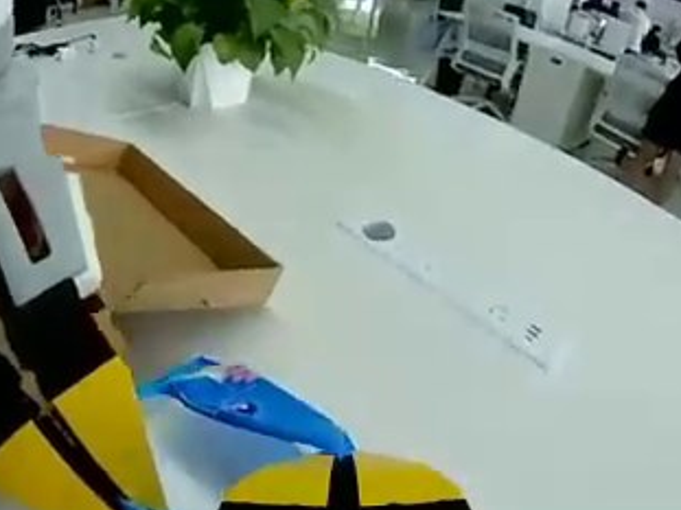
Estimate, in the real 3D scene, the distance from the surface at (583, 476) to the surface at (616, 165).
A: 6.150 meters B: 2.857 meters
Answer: B
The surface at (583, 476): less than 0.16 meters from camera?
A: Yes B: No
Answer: B
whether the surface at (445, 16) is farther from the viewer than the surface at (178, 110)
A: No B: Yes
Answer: B
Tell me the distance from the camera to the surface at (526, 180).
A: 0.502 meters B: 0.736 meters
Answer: B
